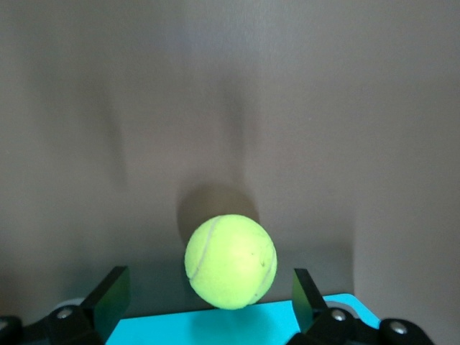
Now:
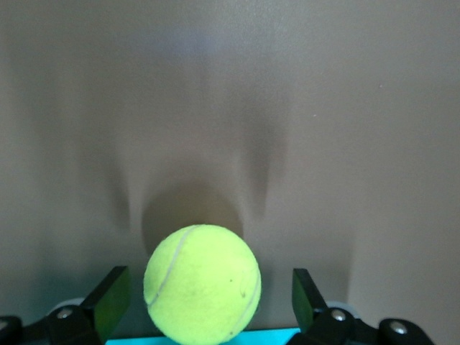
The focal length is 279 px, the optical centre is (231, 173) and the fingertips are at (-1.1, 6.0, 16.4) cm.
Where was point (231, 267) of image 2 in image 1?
[251, 244]
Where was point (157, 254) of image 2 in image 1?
[193, 239]
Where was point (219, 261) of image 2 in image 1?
[242, 240]
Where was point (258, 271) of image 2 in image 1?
[273, 247]
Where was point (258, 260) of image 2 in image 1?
[273, 241]
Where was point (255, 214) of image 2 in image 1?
[268, 203]
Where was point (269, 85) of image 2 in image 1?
[266, 90]
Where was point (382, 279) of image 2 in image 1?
[381, 253]
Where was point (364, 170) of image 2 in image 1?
[357, 162]
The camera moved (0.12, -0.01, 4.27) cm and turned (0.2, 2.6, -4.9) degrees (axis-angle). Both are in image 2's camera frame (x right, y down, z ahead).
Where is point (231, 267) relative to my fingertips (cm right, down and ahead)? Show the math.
Same point in image 1: (251, 244)
Lens distortion: small
Without the rotation = (251, 244) rotated by (-0.2, -2.6, 4.9) degrees = (232, 246)
Parallax in y = 246 − 267 = -21 px
Pixels from centre = 246 − 173 = 73 px
Depth = (focal length × move down − pixels from centre × move ahead) / parallax = (279 × (-0.01) − 73 × 4.27) / (-21) = (-2.79 − 311.71) / (-21) = -314.5 / (-21) = 15.0 cm
Right of the camera = (x − centre x) × depth / focal length = (231 − 231) × 15.0 / 279 = 0.0 cm
Down from the camera = (y − centre y) × depth / focal length = (267 − 173) × 15.0 / 279 = 5.1 cm
Offset = (right, down, depth) − fingertips = (0.0, 5.1, 15.0) − (-1.1, 6.0, 16.4) = (1.1, -0.9, -1.4) cm
If I closed now, would that point be between the fingertips? maybe
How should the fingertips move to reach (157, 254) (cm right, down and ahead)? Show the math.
Same point in image 1: (193, 239)
Lens distortion: small
Without the rotation = (193, 239) rotated by (-0.2, -2.6, 4.9) degrees = (174, 236)
Parallax in y = 236 − 254 = -18 px
Pixels from centre = 236 − 173 = 63 px
Depth = (focal length × move down − pixels from centre × move ahead) / parallax = (279 × (-0.01) − 63 × 4.27) / (-18) = (-2.79 − 269.01) / (-18) = -271.8 / (-18) = 15.1 cm
Right of the camera = (x − centre x) × depth / focal length = (157 − 231) × 15.1 / 279 = -4.0 cm
Down from the camera = (y − centre y) × depth / focal length = (254 − 173) × 15.1 / 279 = 4.4 cm
Offset = (right, down, depth) − fingertips = (-4.0, 4.4, 15.1) − (-1.1, 6.0, 16.4) = (-2.9, -1.6, -1.3) cm
If I closed now, would that point be between the fingertips? maybe
